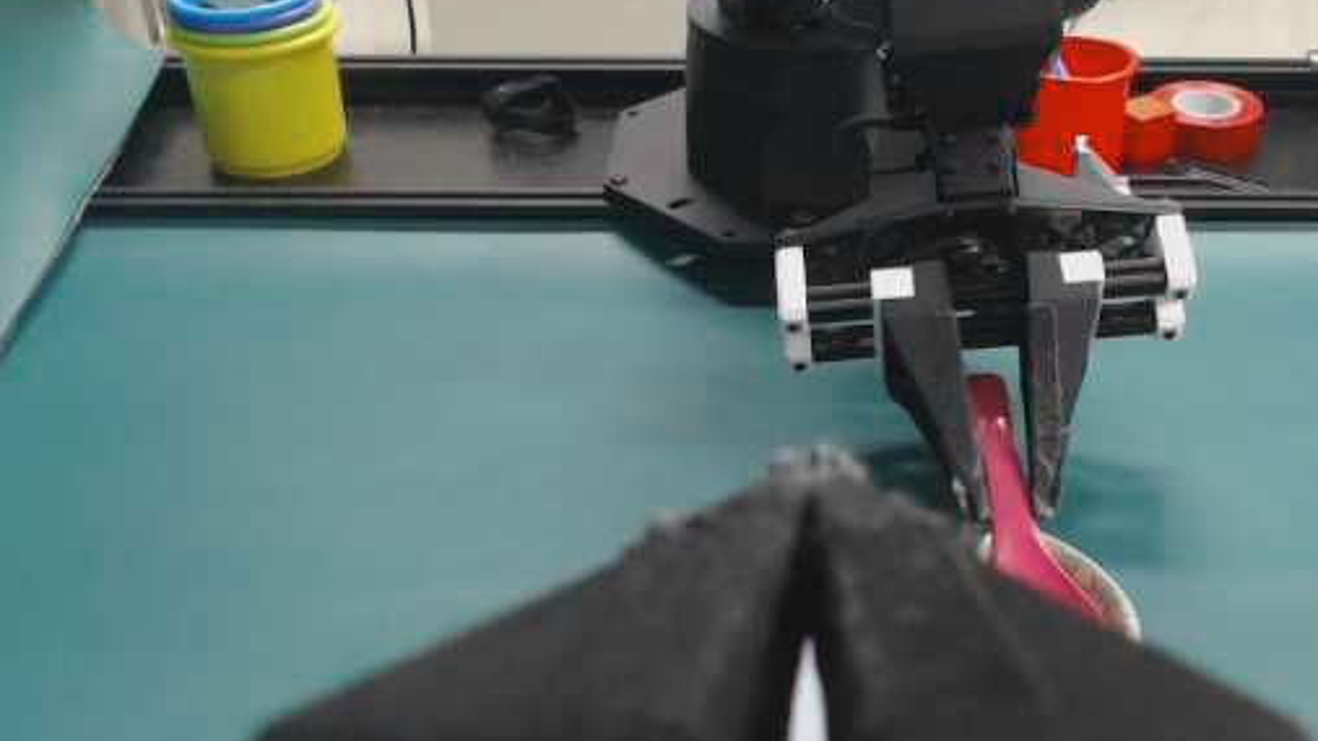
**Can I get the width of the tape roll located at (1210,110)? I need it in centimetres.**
4.6 cm.

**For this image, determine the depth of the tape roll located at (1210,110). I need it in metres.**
0.872 m.

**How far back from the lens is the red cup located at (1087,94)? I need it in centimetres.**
81.0 cm.

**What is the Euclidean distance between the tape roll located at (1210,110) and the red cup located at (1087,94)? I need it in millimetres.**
97 mm.

